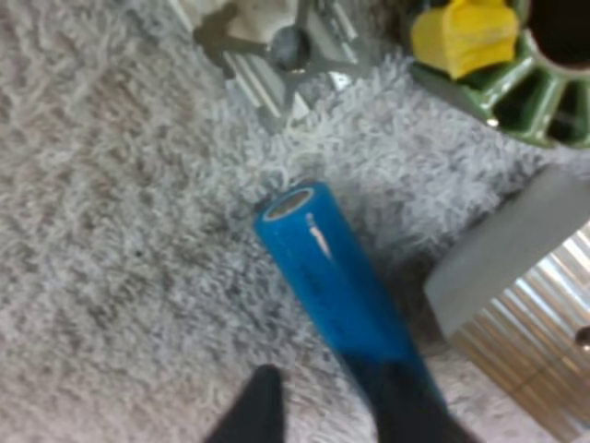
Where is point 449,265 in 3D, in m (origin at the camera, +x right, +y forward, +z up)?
(0.031, 0.122, -0.007)

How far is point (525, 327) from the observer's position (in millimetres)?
101

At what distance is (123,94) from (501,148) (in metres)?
0.078

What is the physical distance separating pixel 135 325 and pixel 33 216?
1.30 inches

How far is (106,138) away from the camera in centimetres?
11.6

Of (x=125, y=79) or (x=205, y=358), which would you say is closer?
(x=125, y=79)

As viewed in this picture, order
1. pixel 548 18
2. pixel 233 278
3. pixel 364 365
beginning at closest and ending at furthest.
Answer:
pixel 548 18 → pixel 364 365 → pixel 233 278

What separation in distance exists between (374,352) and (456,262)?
30mm

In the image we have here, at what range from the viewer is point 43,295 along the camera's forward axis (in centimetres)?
12.8

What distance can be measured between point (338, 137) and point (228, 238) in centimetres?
3.3

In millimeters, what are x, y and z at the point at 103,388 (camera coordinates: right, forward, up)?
(-49, 137, -38)

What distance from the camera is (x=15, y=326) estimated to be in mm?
130

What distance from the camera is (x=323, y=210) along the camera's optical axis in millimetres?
100

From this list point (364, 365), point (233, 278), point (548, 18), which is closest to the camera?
point (548, 18)

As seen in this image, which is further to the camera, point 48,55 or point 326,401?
point 326,401

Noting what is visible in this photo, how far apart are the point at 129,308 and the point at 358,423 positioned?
64mm

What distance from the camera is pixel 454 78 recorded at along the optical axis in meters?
0.083

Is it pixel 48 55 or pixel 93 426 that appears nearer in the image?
pixel 48 55

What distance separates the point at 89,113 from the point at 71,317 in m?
0.047

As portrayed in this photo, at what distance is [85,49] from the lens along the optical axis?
110 mm

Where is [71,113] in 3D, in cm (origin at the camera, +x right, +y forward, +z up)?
(-4.7, 11.4, 2.4)

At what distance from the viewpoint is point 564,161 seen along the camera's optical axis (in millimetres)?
119

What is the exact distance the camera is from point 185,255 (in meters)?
0.126
